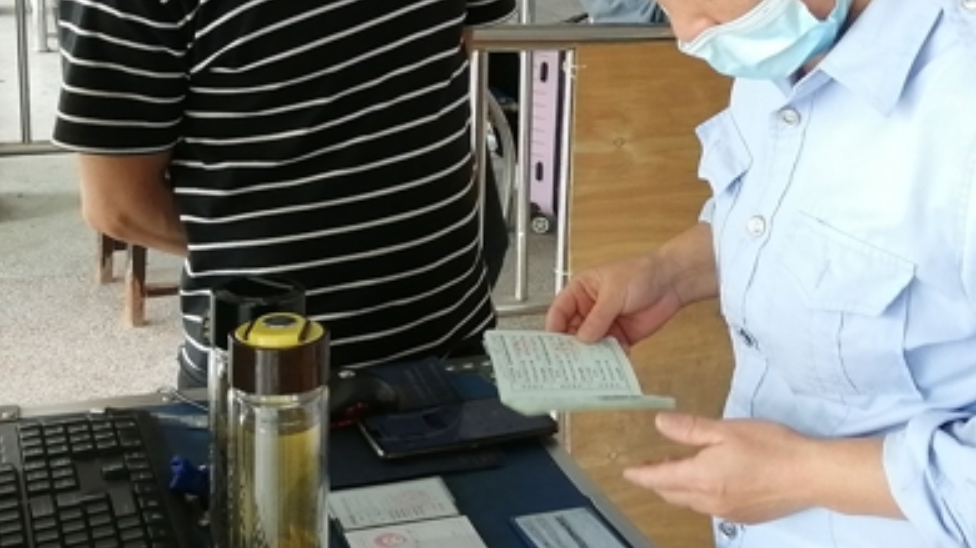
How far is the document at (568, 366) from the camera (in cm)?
104.1
